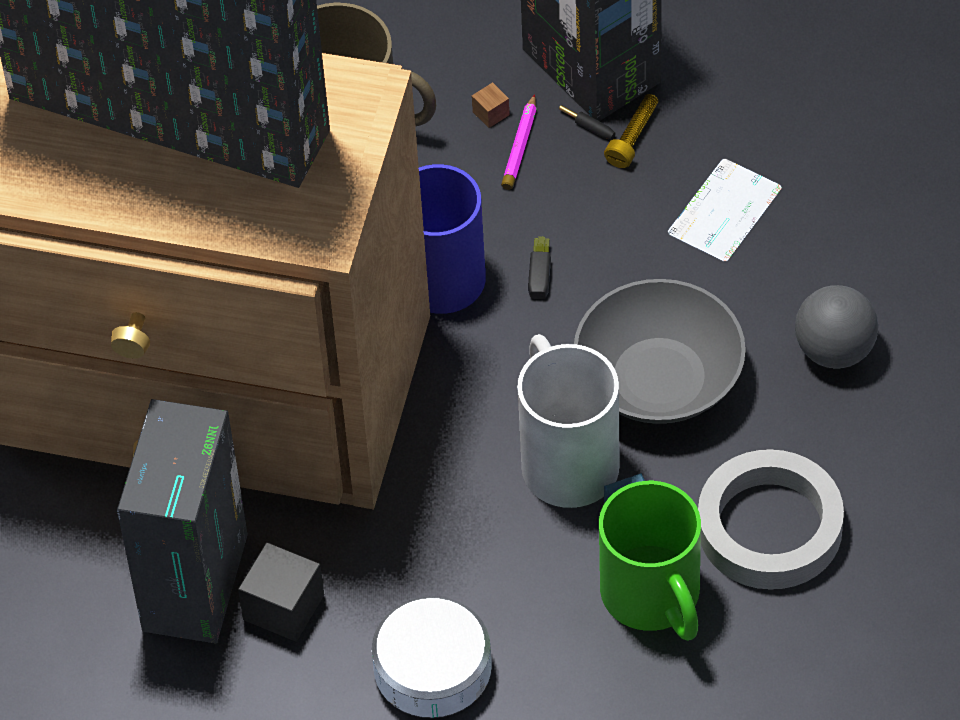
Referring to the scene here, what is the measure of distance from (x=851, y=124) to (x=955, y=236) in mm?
134

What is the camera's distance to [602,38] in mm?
3032

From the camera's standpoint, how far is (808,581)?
112.79 inches

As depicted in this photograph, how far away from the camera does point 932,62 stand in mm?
3136

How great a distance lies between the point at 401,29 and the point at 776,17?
0.30 meters

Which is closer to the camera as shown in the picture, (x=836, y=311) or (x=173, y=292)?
(x=173, y=292)

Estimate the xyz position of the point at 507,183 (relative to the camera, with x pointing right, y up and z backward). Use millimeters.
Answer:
(22, 138, -3071)

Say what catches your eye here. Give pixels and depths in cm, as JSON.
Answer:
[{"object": "plug", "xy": [539, 269], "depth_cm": 301.7}, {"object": "cube", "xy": [281, 591], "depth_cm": 282.4}]

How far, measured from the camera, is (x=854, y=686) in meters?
2.81

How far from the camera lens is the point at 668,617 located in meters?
2.83

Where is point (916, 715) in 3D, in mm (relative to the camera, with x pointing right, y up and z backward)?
(311, -253, -2798)

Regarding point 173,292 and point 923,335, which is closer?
point 173,292

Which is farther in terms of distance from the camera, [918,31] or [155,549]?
[918,31]

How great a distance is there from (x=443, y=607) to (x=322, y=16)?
0.52 meters

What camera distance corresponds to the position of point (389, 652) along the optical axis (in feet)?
9.20

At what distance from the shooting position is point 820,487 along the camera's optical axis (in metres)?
2.88

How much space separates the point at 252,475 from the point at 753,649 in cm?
38.9

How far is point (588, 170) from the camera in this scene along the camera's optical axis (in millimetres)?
3086
